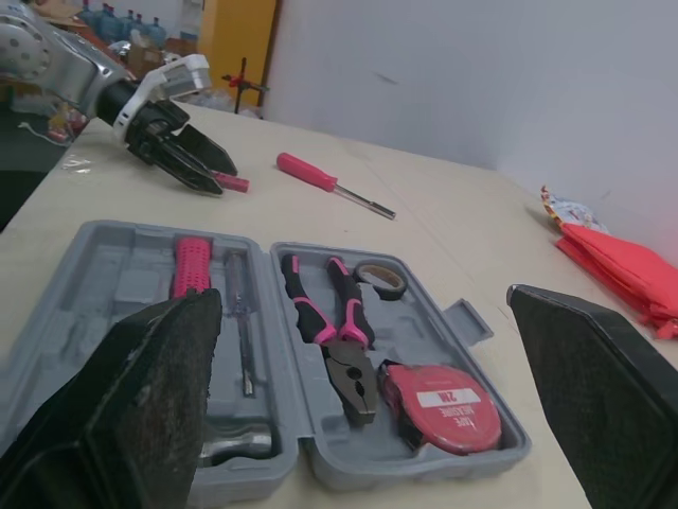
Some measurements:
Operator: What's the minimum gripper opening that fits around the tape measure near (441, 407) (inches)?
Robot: 2.6 inches
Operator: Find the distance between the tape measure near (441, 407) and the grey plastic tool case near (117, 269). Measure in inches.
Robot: 8.9 inches
